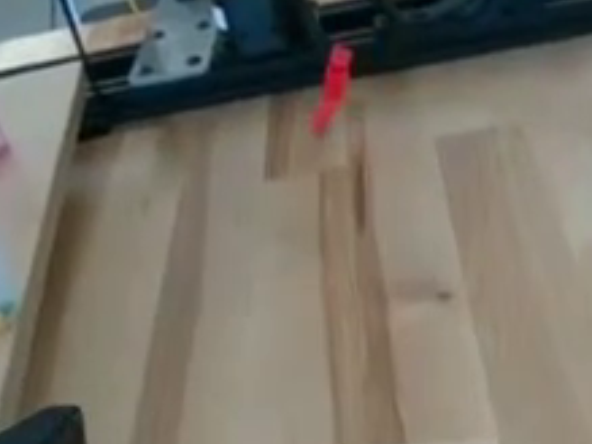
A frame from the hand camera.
The photo places the spot at pixel x=377, y=350 at a depth of 33.1 cm.
Of the two, the spot at pixel x=117, y=185 and the spot at pixel x=550, y=253, the farther is the spot at pixel x=117, y=185.
From the viewpoint of this photo, the spot at pixel x=293, y=166 is 45.3 cm away.
A straight line from the spot at pixel x=377, y=350 to the spot at pixel x=531, y=41 would be 25.4 cm long.
Between the spot at pixel x=144, y=383 and the spot at pixel x=117, y=185, the distance is 15.9 cm.
